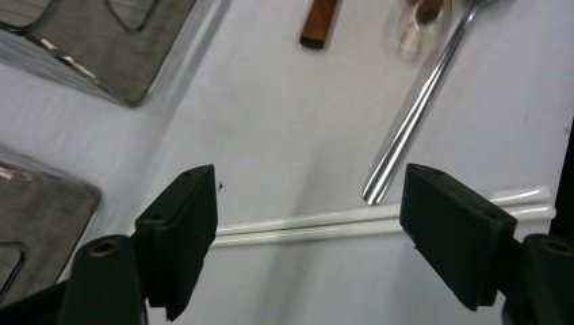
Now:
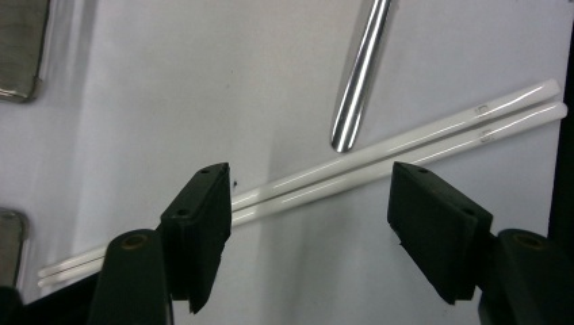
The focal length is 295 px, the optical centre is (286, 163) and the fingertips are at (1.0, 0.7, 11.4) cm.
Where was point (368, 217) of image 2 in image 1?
[383, 263]
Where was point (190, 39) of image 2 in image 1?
[269, 91]
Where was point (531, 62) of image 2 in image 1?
[531, 170]
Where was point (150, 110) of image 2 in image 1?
[225, 135]
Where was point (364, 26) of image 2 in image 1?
[408, 111]
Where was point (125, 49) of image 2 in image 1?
[218, 86]
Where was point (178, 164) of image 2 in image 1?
[236, 182]
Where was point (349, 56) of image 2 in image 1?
[390, 133]
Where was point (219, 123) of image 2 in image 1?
[277, 158]
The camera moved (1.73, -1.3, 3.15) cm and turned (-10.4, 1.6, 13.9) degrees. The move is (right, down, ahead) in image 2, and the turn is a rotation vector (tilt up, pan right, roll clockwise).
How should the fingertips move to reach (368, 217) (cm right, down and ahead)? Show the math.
Same point in image 1: (383, 263)
Lens distortion: small
Without the rotation = (383, 263) rotated by (10.4, -1.6, -13.9) degrees = (385, 182)
Parallax in y = 182 - 217 = -35 px
Pixels from centre = 182 - 163 = 19 px
Depth = (focal length · move down - pixels from centre · move ahead) / parallax = (295 · (-1.3) - 19 · 3.15) / (-35) = (-383.5 - 59.85) / (-35) = -443.35 / (-35) = 12.7 cm
Right of the camera = (x - centre x) · depth / focal length = (368 - 286) · 12.7 / 295 = 3.5 cm
Down from the camera = (y - centre y) · depth / focal length = (217 - 163) · 12.7 / 295 = 2.3 cm
From the fingertips = (right, down, depth) - fingertips = (3.5, 2.3, 12.7) - (1.0, 0.7, 11.4) = (2.5, 1.6, 1.3) cm
Is that point where the fingertips would close? no
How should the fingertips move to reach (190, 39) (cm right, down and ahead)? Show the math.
Same point in image 1: (269, 91)
Lens distortion: small
Without the rotation = (269, 91) rotated by (10.4, -1.6, -13.9) degrees = (235, 39)
Parallax in x = 235 - 190 = 45 px
Pixels from centre = 235 - 286 = -51 px
Depth = (focal length · move right - pixels from centre · move ahead) / parallax = (295 · 1.73 - (-51) · 3.15) / 45 = (510.35 - (-160.65)) / 45 = 671 / 45 = 14.9 cm
Right of the camera = (x - centre x) · depth / focal length = (190 - 286) · 14.9 / 295 = -4.8 cm
Down from the camera = (y - centre y) · depth / focal length = (39 - 163) · 14.9 / 295 = -6.3 cm
From the fingertips = (right, down, depth) - fingertips = (-4.8, -6.3, 14.9) - (1.0, 0.7, 11.4) = (-5.8, -7.0, 3.5) cm
Is that point where the fingertips would close? no
